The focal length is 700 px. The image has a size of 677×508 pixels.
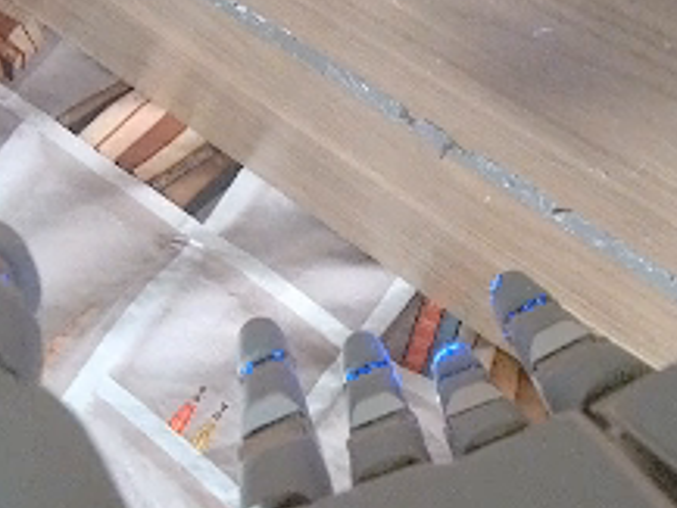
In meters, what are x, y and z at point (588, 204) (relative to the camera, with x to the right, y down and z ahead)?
(0.103, -0.018, 0.284)

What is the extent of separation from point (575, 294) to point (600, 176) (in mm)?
117

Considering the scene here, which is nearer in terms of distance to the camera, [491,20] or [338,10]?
[491,20]

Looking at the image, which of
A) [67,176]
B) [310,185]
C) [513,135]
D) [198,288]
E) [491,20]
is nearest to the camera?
[491,20]

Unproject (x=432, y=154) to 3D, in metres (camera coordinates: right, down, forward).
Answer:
(0.047, -0.045, 0.350)

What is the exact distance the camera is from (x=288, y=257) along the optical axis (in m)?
0.615

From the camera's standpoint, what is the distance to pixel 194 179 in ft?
2.148

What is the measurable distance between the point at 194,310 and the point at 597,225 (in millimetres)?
396

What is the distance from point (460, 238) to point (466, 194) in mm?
61

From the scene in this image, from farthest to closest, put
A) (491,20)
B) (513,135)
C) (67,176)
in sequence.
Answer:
1. (67,176)
2. (513,135)
3. (491,20)

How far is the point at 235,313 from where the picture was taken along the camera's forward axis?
0.604 m

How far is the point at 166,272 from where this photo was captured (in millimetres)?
626

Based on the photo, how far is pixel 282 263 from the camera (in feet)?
2.015

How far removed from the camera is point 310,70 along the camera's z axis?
36.7 centimetres

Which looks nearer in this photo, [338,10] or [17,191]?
[338,10]

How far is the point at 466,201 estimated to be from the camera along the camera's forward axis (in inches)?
14.40

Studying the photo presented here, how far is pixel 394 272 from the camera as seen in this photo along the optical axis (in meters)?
0.578

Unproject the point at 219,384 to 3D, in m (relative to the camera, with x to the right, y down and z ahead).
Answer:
(-0.099, 0.103, 0.588)

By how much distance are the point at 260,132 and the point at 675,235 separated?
32.9 centimetres

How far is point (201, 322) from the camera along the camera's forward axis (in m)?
0.605

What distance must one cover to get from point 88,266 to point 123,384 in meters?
0.112

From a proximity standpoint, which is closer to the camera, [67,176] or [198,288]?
[198,288]

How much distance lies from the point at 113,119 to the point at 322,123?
1.109 ft
